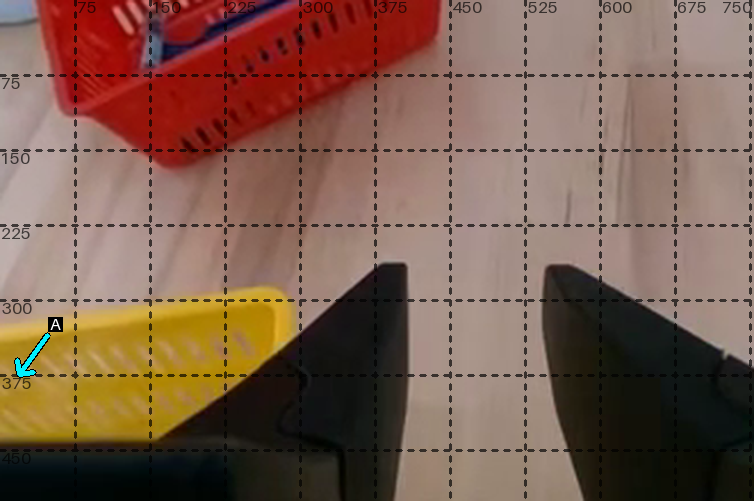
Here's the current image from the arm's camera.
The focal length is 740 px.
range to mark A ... 20cm
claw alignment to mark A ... Left by 12cm, then down by 7cm
